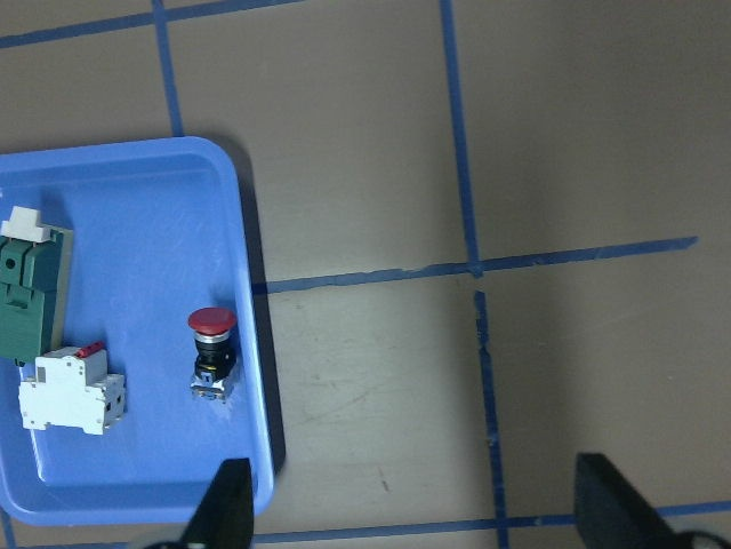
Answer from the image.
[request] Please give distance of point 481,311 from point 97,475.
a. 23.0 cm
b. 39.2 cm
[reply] b
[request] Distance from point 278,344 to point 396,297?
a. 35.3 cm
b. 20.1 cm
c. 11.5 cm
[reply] c
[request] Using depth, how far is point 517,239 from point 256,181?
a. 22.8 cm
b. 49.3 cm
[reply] a
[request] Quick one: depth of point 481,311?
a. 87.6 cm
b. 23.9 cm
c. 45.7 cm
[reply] c
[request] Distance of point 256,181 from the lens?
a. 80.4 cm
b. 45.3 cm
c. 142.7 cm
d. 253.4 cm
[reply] b
